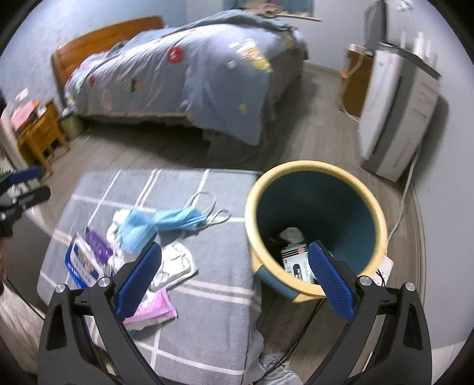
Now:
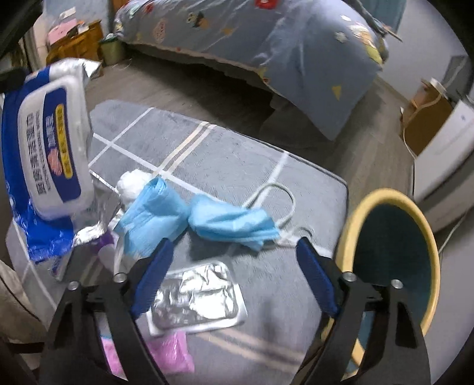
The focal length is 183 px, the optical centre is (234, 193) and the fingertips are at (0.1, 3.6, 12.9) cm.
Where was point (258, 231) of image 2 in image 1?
[191, 218]
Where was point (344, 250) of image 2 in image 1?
[245, 214]
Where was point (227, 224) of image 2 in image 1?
[171, 219]
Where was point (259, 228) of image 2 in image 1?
[191, 216]
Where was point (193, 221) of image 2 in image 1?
[153, 223]
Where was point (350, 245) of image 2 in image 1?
[248, 210]
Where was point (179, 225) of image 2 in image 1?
[149, 229]
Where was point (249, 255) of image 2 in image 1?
[193, 235]
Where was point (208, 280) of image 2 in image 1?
[172, 253]
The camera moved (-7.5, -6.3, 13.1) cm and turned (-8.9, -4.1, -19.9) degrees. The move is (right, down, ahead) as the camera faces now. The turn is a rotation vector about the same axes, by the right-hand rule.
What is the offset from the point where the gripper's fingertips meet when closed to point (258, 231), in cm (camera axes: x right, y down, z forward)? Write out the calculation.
Same point in image 1: (191, 218)
Lens distortion: small
Without the rotation = (191, 218) rotated by (8.9, 4.1, 19.9) degrees = (204, 176)
Parallax in y = 176 - 231 = -55 px
Pixels from centre = 176 - 193 = -17 px
Depth = (focal length × move down - pixels from centre × move ahead) / parallax = (183 × (-6.3) - (-17) × 13.1) / (-55) = (-1152.9 - (-222.7)) / (-55) = -930.2 / (-55) = 16.9 cm
Right of the camera = (x - centre x) × depth / focal length = (258 - 234) × 16.9 / 183 = 2.2 cm
Down from the camera = (y - centre y) × depth / focal length = (231 - 193) × 16.9 / 183 = 3.5 cm
From the fingertips = (right, down, depth) - fingertips = (2.2, 3.5, 16.9) - (0.1, 3.6, 12.9) = (2.1, -0.1, 4.0) cm
Between the fingers? no
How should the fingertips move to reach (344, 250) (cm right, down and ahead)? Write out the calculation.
Same point in image 1: (245, 214)
Lens distortion: too large to triangulate
Estimated depth ≈ 15.0 cm
Right of the camera ≈ 10.9 cm
Down from the camera ≈ 5.6 cm
From the fingertips = (right, down, depth) - fingertips = (10.9, 5.6, 15.0) - (0.1, 3.6, 12.9) = (10.8, 2.0, 2.1) cm
Between the fingers? no
